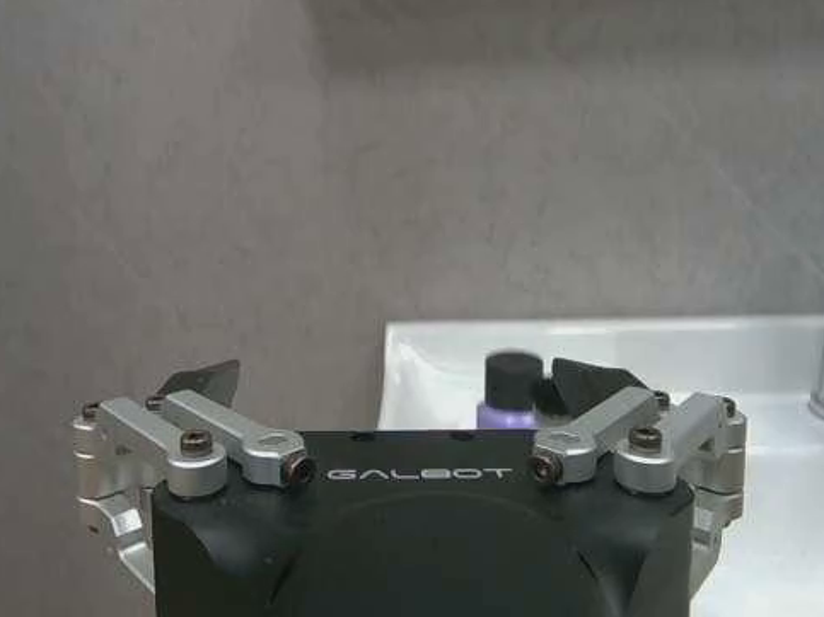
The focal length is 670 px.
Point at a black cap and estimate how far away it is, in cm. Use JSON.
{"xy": [509, 389], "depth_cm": 38.3}
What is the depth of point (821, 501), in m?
0.523
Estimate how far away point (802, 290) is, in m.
0.628
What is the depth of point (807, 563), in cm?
51.8
